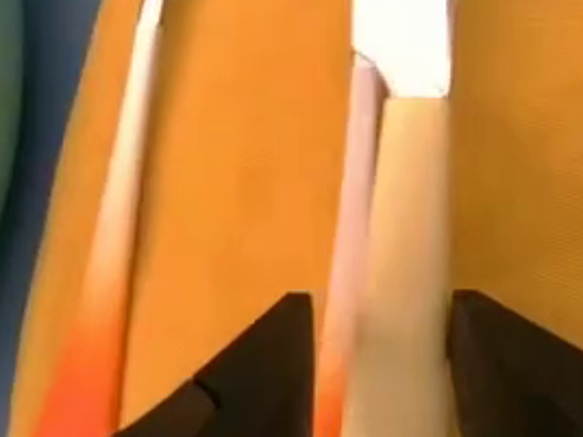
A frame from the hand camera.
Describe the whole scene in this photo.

A blurry close-up shows an orange surface with several long, thin objects lying on it, some fading from pale pink to red-orange and one plain tan. Two dark gripper fingers reach in from the bottom, on either side of the tan piece. A dark blue area and part of a green object show along the left edge.

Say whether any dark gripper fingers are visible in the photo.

Yes, dark gripper fingers are visible.

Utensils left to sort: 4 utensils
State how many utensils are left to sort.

There are 4 utensils left to sort.

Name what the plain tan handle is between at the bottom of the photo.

The two dark gripper fingers

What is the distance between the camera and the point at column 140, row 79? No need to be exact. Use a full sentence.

The point at column 140, row 79 lies at roughly 6 inches from the camera.

